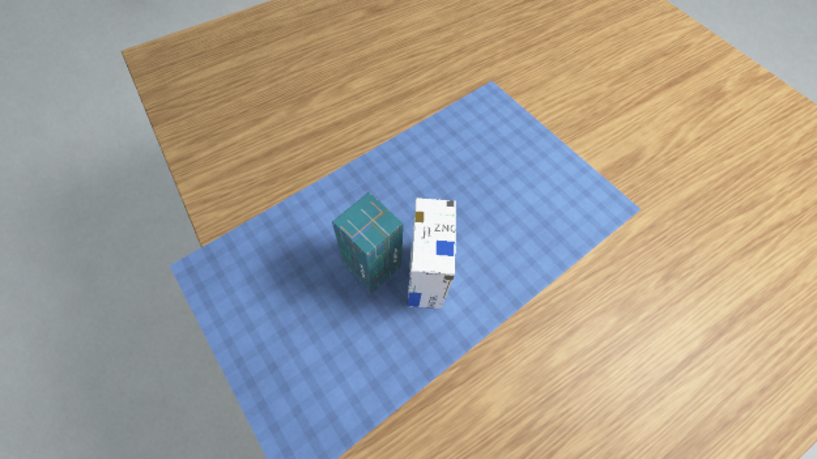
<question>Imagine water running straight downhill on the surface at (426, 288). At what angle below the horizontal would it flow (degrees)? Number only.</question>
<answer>90</answer>
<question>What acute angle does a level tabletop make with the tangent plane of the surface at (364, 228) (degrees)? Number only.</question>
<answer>0</answer>
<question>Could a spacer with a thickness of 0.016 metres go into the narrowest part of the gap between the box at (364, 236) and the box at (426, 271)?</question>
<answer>No.</answer>
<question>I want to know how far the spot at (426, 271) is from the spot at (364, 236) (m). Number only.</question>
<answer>0.067</answer>
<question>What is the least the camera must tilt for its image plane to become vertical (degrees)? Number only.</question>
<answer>64</answer>
